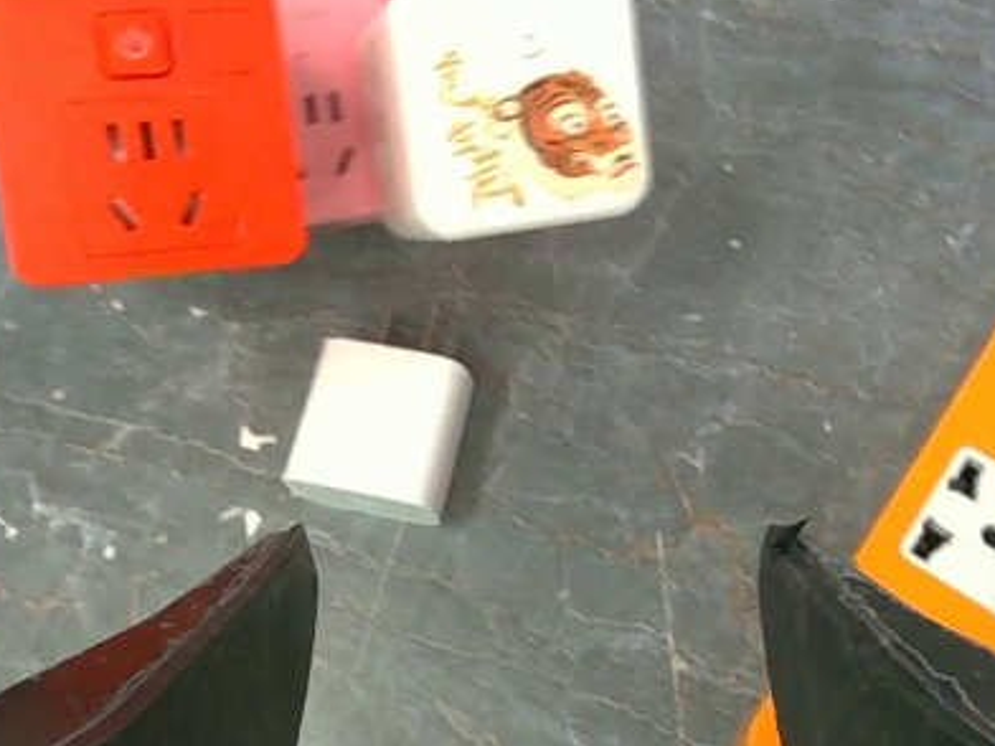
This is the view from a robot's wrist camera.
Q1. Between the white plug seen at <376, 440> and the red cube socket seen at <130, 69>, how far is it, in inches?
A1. 4.4 in.

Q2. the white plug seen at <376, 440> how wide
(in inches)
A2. 1.7 in.

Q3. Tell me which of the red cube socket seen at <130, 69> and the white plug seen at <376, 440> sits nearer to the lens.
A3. The red cube socket.

